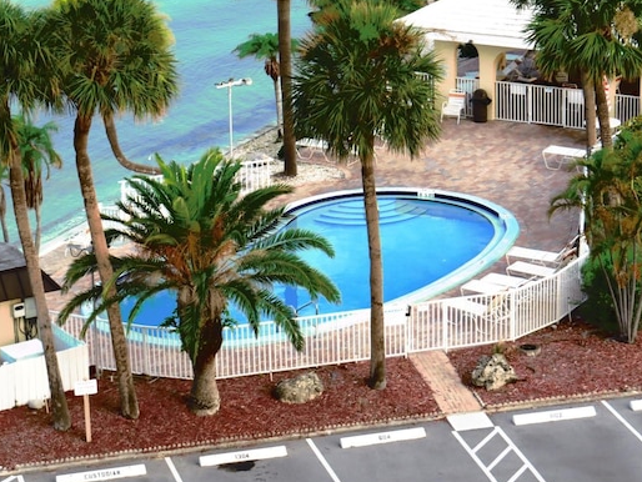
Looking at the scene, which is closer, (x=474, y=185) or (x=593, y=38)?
(x=593, y=38)

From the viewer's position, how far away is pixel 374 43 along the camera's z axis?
25.7 metres

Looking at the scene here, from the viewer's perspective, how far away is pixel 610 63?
3111cm

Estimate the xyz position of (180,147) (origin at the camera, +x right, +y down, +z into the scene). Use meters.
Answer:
(-4.58, -3.03, 51.48)

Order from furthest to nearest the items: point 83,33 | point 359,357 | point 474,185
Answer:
point 474,185 → point 359,357 → point 83,33

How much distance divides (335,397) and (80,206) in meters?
20.5

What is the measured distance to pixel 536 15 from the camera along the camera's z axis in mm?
31984

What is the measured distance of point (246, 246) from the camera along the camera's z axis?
26.9m

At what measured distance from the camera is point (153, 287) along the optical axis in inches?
1028

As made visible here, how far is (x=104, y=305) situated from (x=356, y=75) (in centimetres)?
558

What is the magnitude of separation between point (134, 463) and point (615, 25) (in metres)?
12.9

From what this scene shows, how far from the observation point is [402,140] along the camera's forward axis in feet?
84.4

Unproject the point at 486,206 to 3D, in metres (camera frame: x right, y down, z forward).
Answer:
(3.86, -0.80, 36.88)

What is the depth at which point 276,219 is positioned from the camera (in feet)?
88.8

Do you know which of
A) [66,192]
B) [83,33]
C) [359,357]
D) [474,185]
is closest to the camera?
[83,33]

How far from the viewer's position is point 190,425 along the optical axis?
27.0m

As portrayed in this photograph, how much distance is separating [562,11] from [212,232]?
9.60m

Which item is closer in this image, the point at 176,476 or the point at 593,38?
the point at 176,476

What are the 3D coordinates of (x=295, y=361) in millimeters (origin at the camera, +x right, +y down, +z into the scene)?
(-466, 2193, 28830)

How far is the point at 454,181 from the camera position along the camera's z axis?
38.5m

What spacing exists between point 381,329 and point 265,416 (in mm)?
2530

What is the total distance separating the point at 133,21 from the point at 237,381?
23.2 ft

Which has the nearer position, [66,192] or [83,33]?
[83,33]
